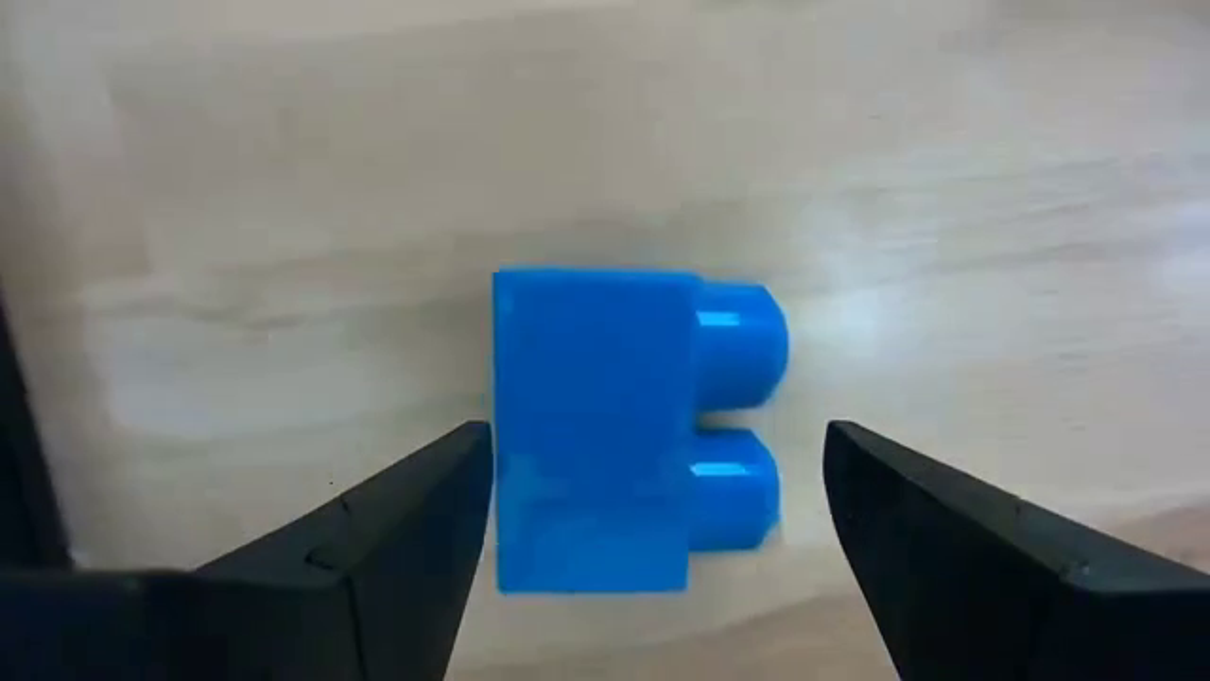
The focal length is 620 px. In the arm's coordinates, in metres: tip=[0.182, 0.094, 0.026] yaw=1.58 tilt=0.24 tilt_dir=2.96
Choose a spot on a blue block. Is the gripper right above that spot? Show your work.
Blue block: pixel (632, 349)
Where the gripper would land: (661, 443)
Error right in the image ≈ -0.005 m
Error up in the image ≈ 0.018 m
Image right, in the arm's axes = (cos(yaw), sin(yaw)) = (cos(1.58), sin(1.58)) = (-0.009, 1.000)
Image up, in the arm's axes = (-sin(yaw), cos(yaw)) = (-1.000, -0.009)
Move = error right × image right + error up × image up = -0.005 × (-0.009, 1.000) + 0.018 × (-1.000, -0.009) = (-0.018, -0.005) m
Goal = tip + move = (0.182, 0.094) + (-0.018, -0.005) = (0.164, 0.089) m
Distance to move = √((-0.018)² + (-0.005)²) = 0.019 m
Lined up (within 0.02 m)? 0.019 < 0.02, so yes
